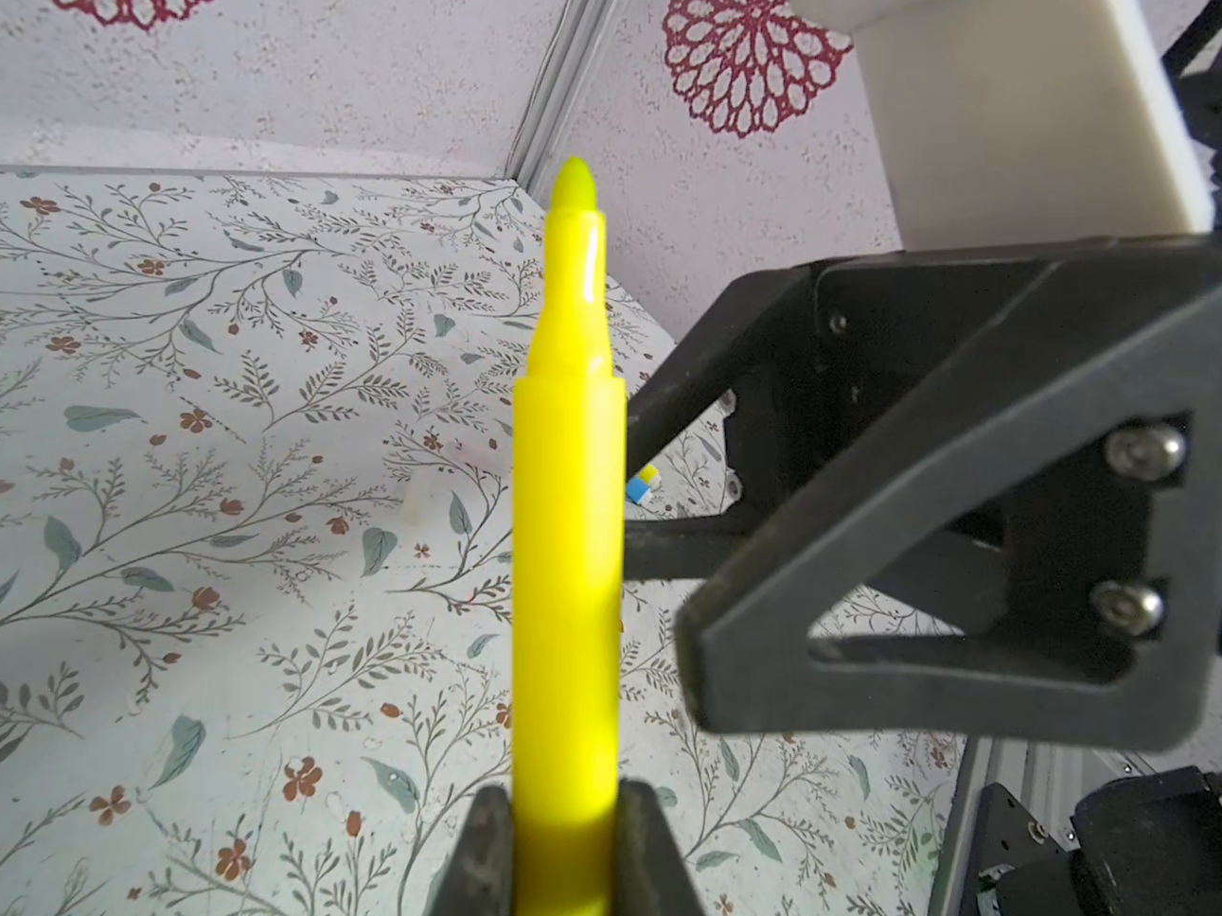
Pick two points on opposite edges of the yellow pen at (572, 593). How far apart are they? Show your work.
Physical size ~ 1.4 cm
Endpoints: (513, 593), (620, 594)
Size in pixels = sqrt((620 - 513)**2 + (594 - 593)**2) = 107 px
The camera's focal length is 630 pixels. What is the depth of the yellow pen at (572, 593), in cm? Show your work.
Depth = focal length * physical size / size in pixels = 630 * 1.4 / 107 = 8.2 cm
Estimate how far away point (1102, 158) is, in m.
0.097
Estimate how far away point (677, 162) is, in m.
0.729
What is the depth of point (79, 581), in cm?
28.8
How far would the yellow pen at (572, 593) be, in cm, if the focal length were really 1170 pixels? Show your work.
Depth = focal length * physical size / size in pixels = 1170 * 1.4 / 107 = 15.3 cm
